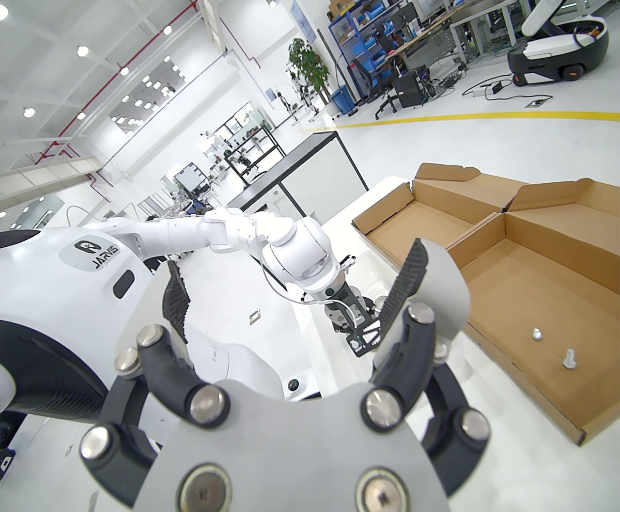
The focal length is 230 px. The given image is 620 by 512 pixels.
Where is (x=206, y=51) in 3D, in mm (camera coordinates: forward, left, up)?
(5079, 2069, 4441)

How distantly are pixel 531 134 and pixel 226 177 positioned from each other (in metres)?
5.554

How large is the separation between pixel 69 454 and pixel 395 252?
3638 mm

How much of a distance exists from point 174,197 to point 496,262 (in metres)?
6.269

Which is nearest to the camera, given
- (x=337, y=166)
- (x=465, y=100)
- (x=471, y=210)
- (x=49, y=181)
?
(x=471, y=210)

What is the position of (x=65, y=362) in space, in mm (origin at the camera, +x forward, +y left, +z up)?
(287, 301, -148)

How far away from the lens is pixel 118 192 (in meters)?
5.701

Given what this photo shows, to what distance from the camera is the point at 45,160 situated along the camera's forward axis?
493.0cm

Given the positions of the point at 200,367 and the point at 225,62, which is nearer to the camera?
the point at 200,367

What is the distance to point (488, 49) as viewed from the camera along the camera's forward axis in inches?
119.68

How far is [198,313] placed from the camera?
2827 mm

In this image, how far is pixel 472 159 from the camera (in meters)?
1.807

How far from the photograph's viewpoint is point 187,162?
573.5 cm

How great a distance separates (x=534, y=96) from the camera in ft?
5.948

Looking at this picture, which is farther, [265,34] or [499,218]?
[265,34]

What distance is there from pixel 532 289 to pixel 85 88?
23.333ft

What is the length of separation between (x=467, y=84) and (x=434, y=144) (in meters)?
1.322

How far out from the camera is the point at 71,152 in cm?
529.0

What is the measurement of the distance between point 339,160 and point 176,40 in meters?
6.247

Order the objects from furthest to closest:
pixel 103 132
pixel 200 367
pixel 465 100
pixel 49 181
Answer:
pixel 103 132 > pixel 49 181 > pixel 465 100 > pixel 200 367

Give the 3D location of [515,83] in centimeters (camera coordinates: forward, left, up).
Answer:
(204.3, -212.6, 160.6)

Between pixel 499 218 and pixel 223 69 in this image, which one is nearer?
pixel 499 218

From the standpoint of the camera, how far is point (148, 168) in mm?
5666
